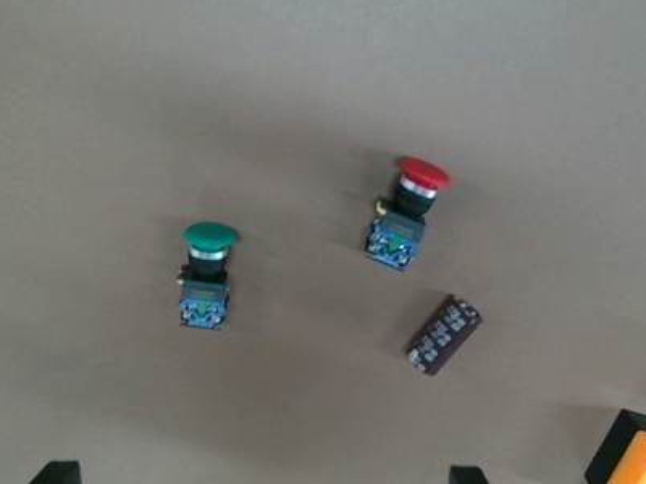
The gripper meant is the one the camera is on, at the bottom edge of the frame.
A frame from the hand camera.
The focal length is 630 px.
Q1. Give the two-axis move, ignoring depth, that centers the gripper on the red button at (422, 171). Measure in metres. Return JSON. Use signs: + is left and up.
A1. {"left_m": -0.09, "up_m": 0.09}

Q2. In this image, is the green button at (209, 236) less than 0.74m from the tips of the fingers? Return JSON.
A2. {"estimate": true}

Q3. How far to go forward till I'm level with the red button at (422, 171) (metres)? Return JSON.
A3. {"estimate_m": 0.29}

